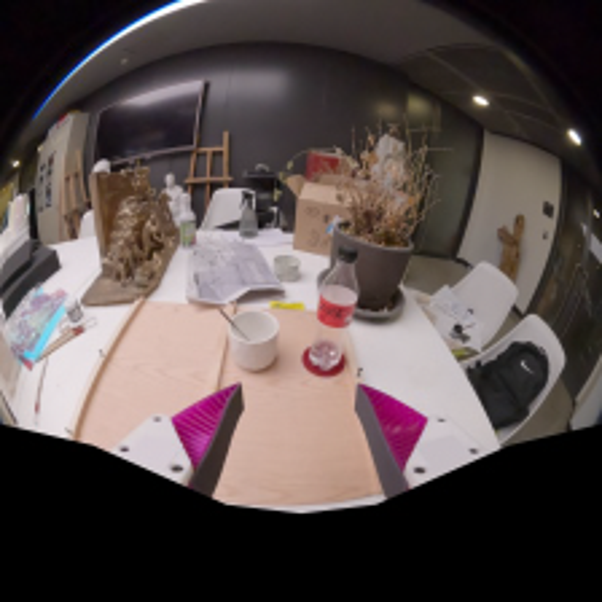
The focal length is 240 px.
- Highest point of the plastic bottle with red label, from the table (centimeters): 24.1
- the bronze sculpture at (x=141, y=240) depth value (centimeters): 63.3
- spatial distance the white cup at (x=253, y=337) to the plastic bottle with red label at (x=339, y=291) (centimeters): 21.5
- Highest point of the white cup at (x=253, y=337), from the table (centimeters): 8.5
